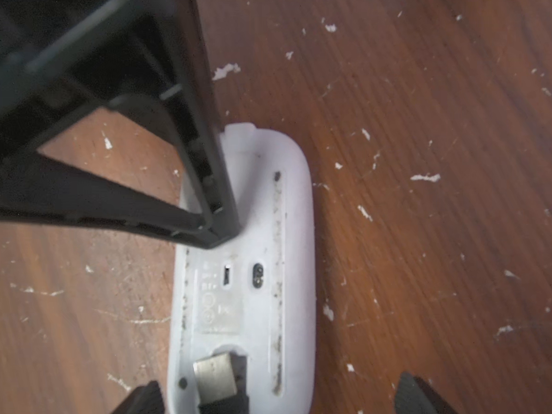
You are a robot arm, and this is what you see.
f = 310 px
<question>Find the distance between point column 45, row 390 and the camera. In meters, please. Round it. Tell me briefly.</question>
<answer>The range from the camera to point column 45, row 390 is 0.13m.</answer>
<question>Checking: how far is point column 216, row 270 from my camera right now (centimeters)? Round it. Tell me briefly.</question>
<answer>The distance from the camera to point column 216, row 270 is 11cm.</answer>
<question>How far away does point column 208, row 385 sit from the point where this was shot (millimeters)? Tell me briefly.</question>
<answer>The estimated depth of point column 208, row 385 from the camera is 102mm.</answer>
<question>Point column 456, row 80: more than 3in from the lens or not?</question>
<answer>yes</answer>
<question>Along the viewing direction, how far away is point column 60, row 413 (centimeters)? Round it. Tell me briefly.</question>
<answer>Seen from the camera, point column 60, row 413 lies at a depth of 13cm.</answer>
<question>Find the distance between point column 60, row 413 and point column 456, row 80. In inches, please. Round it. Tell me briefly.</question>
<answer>Point column 456, row 80 lies at a distance from point column 60, row 413 of about 9in.</answer>
